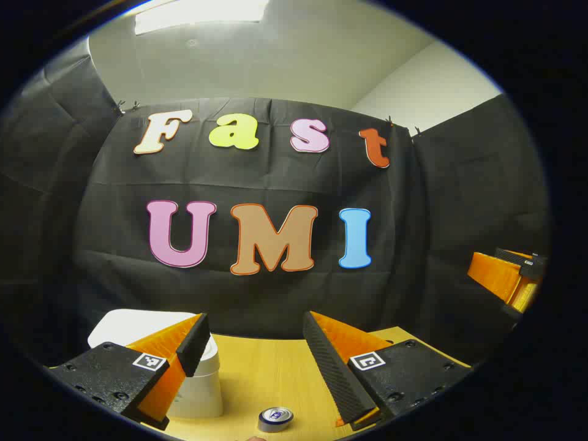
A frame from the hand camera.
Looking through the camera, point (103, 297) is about 48.4 cm away.
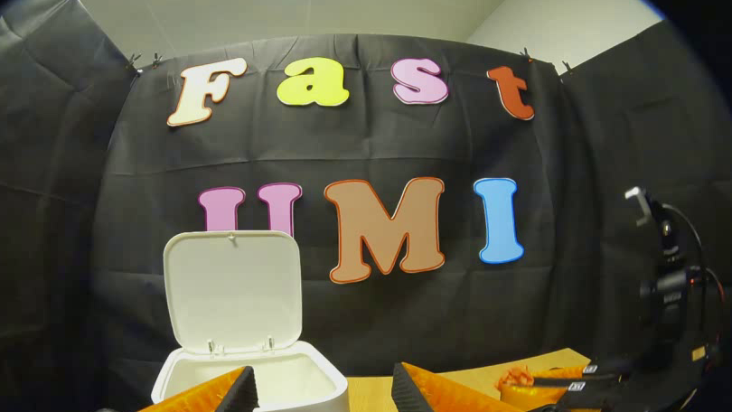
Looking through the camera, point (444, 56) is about 86.1 cm away.
